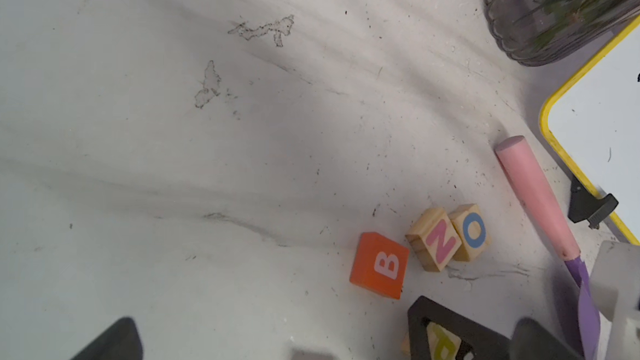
- Before I do anything, I need to know how wide the block seen at <380, 260> is.
- 33 mm
- Find the depth of the vase.
- 328 mm
- Which lies at the greater depth: the block seen at <380, 260> or the pink-handled purple trowel?
- the pink-handled purple trowel
